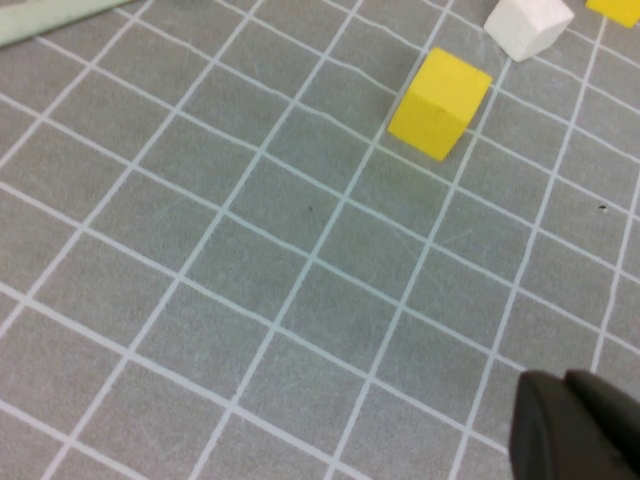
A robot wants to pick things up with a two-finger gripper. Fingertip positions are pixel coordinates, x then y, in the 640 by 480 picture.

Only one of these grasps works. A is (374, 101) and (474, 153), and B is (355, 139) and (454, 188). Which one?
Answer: A

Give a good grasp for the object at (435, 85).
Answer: [[385, 89], [477, 140]]

